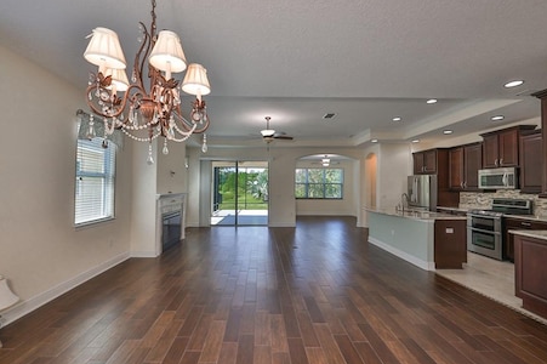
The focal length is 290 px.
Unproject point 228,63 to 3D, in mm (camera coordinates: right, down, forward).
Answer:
(-489, -1253, 3056)

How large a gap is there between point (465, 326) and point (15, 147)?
15.5 feet

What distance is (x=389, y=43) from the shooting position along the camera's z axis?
2.66 meters

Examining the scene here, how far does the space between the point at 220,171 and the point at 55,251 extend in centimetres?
751

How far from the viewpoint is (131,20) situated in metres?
2.25

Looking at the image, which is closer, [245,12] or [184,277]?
[245,12]

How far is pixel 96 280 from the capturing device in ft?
13.2

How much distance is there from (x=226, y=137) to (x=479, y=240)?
664cm

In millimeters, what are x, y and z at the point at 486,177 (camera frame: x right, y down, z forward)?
(4247, -91, 6046)

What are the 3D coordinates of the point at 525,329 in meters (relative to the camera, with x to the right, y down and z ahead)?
(2.39, 1.40, 2.90)

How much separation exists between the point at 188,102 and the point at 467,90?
4.17 meters

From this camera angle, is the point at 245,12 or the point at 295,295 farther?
the point at 295,295

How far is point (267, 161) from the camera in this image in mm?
10156

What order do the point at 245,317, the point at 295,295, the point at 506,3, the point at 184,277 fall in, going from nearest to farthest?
the point at 506,3
the point at 245,317
the point at 295,295
the point at 184,277

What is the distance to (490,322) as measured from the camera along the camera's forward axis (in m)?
3.04

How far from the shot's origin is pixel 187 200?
8.73 metres

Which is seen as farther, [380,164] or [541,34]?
[380,164]

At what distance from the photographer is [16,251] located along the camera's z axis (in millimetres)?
2816

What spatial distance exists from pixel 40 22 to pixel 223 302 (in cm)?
320

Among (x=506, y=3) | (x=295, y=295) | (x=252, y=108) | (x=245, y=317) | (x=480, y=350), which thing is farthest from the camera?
(x=252, y=108)

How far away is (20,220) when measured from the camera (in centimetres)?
285

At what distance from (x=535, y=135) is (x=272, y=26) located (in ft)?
16.9

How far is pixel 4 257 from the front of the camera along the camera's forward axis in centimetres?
268
